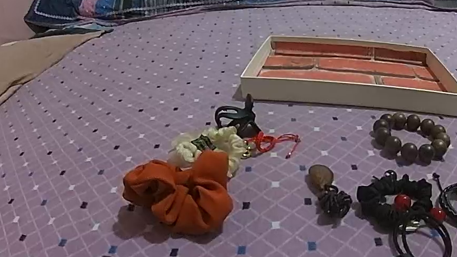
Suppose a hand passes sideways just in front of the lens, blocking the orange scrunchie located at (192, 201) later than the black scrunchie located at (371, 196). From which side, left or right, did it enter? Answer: right
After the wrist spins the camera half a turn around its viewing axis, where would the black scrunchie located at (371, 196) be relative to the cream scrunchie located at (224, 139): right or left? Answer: left
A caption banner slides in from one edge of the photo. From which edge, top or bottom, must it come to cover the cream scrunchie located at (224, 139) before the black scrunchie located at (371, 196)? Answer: top
